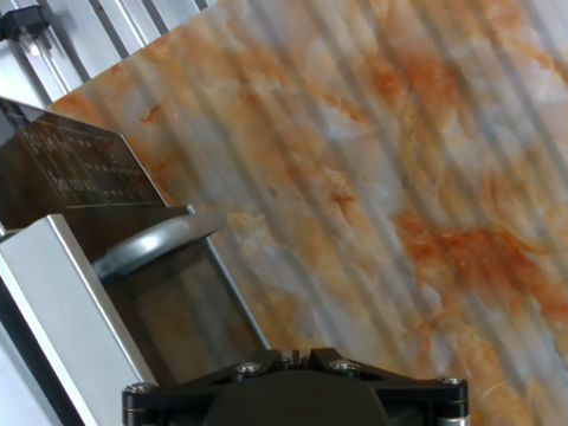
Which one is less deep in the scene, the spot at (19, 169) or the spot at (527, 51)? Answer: the spot at (19, 169)
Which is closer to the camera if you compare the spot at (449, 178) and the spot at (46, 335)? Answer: the spot at (46, 335)
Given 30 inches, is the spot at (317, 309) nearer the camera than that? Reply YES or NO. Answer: YES
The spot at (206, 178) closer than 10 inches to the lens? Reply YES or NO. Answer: NO
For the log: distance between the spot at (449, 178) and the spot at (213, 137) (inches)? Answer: 8.2 inches
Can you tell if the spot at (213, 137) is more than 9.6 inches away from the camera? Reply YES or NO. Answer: YES
